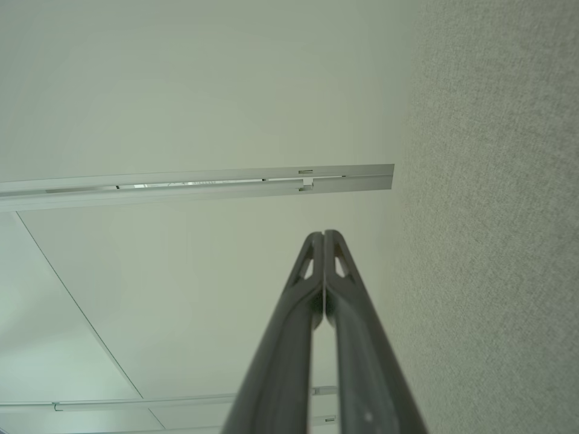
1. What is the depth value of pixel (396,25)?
about 56.0 cm
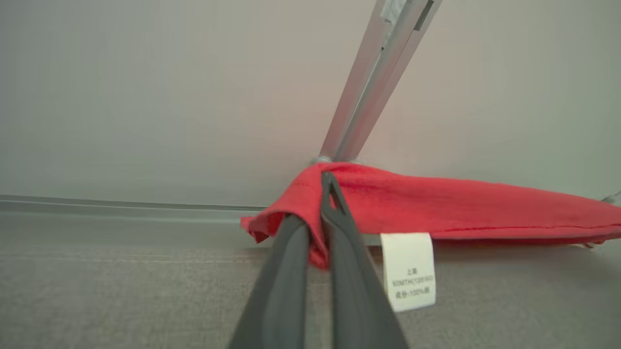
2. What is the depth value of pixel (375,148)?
about 40.9 cm
